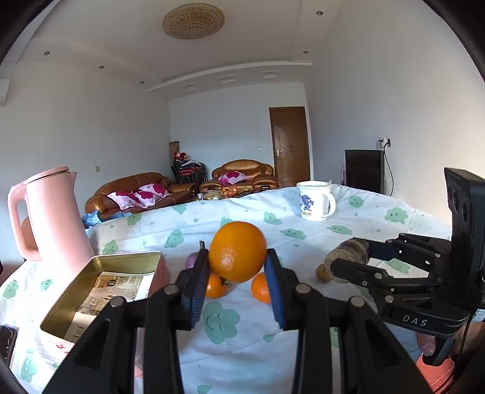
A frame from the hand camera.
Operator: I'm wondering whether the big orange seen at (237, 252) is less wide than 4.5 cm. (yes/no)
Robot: yes
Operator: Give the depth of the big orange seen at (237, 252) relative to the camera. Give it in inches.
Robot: The camera is 4.0 in from the big orange seen at (237, 252).
